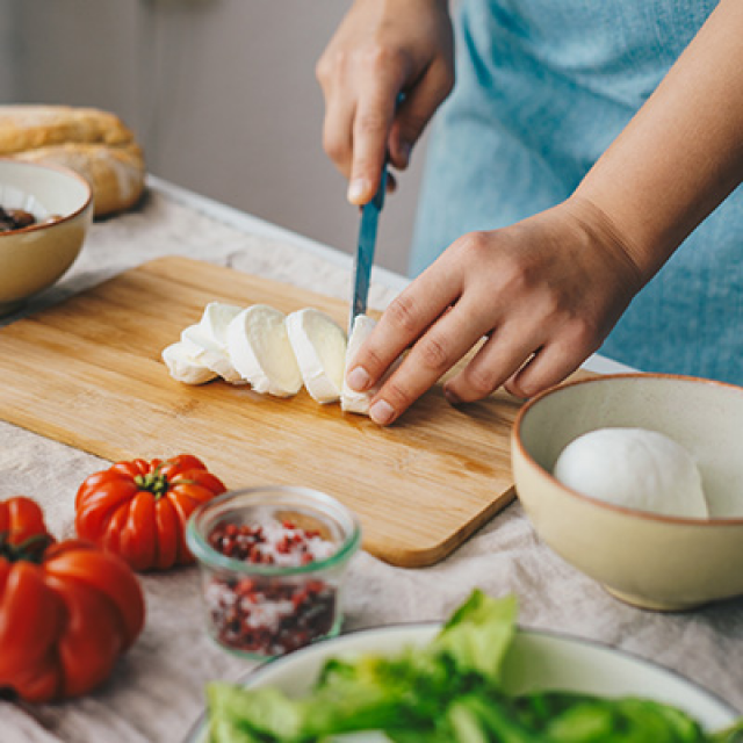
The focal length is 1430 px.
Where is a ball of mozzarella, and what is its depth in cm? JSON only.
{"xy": [634, 471], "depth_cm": 66.4}
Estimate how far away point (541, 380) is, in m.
0.840
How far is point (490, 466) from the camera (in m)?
0.824
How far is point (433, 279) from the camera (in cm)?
81.2
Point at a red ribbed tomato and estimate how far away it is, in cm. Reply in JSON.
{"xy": [144, 509], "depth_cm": 69.8}
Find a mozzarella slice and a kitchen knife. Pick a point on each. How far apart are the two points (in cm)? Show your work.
Mozzarella slice: pixel (318, 352), depth: about 87.9 cm
Kitchen knife: pixel (366, 251), depth: about 96.7 cm
Offset across the image: about 7.5 cm
Depth offset = 96.7 - 87.9 = 8.8 cm
Straight-line distance = sqrt(offset across the image^2 + depth offset^2) = sqrt(7.5^2 + 8.8^2) = 11.6 cm
